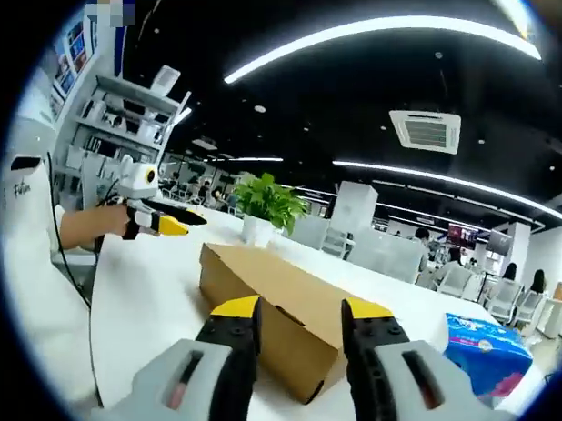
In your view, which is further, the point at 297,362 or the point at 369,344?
the point at 297,362

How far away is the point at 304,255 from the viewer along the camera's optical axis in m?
0.967

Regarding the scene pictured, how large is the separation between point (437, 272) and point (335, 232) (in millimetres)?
2106

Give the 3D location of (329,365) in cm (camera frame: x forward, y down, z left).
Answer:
(11.8, 13.0, -3.8)

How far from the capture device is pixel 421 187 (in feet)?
13.319

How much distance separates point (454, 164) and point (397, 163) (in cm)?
125.0

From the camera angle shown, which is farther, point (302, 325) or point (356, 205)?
point (356, 205)

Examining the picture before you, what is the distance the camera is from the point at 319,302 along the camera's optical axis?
212 mm

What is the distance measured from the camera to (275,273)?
0.941ft

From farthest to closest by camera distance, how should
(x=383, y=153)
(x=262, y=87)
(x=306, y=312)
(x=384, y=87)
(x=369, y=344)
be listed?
(x=383, y=153) > (x=262, y=87) > (x=384, y=87) > (x=306, y=312) > (x=369, y=344)

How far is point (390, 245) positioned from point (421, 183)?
4129 millimetres

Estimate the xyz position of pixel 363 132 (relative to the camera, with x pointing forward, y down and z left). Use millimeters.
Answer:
(2902, -1367, -1402)

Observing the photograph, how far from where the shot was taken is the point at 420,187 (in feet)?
13.378

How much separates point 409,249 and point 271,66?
266.3 cm

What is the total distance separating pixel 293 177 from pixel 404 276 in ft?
15.267

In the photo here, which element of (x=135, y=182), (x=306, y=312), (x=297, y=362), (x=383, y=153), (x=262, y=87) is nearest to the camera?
(x=297, y=362)

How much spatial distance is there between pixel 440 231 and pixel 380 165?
9.556ft

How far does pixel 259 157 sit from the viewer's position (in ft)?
17.920

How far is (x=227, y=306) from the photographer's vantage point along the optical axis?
0.305 feet

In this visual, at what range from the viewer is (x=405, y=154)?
2.909 m

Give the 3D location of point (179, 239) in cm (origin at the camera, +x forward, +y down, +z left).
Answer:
(57.2, 9.5, 34.0)

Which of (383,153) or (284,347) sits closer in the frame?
(284,347)

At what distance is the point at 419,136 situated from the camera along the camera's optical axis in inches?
78.72
